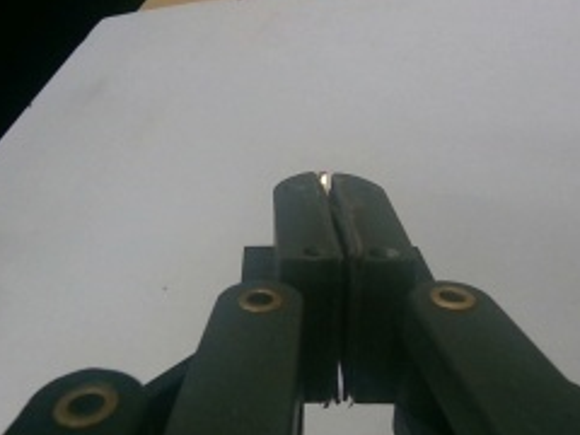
Depth to the point at x=477, y=238, please. Roughly is fine.

The point at x=477, y=238 sits about 205 mm away.

camera to the point at x=230, y=370 distance pls
Roughly is fine.

It's roughly 61 mm from the lens.

How much farther away does the point at x=129, y=160 sit than the point at x=368, y=129? Roughly is fine.

90 mm more distance.

please estimate depth for the point at x=312, y=433
Roughly is fine.

Its depth is about 189 mm.

